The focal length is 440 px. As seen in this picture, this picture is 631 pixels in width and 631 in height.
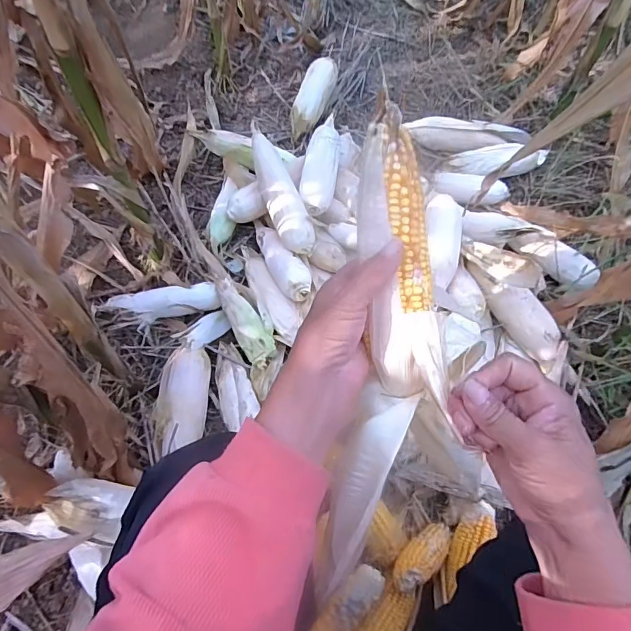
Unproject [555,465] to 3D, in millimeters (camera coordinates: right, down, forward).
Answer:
(148, 92, 268)

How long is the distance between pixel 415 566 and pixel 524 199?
2.449 feet

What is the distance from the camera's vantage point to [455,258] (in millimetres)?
736

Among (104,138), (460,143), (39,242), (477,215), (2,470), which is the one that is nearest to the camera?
(2,470)

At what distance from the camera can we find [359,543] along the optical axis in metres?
0.338

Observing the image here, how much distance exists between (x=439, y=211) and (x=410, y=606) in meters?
0.597

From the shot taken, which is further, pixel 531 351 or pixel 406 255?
pixel 531 351

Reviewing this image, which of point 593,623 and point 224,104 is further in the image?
point 224,104

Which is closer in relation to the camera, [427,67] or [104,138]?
[104,138]

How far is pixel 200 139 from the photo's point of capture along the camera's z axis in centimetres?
93.7

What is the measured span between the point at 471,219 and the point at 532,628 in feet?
2.197

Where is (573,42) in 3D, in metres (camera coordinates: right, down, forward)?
(0.501, -0.531, 0.847)

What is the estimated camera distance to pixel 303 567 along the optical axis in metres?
0.281

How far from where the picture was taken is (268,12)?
1.188 m

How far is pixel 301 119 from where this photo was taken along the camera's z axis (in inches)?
37.76

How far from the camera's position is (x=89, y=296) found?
79.4cm

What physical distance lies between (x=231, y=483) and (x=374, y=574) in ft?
1.304

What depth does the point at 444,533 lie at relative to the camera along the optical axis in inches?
24.17

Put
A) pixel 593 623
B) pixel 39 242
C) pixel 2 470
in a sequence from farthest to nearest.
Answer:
pixel 39 242 > pixel 2 470 > pixel 593 623

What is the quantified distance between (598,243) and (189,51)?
1.053 metres

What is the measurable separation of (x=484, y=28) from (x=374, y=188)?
3.901 ft

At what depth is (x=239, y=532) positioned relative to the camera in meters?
0.263

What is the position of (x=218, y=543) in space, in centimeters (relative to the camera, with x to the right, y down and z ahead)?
(-5.8, 13.6, 26.0)
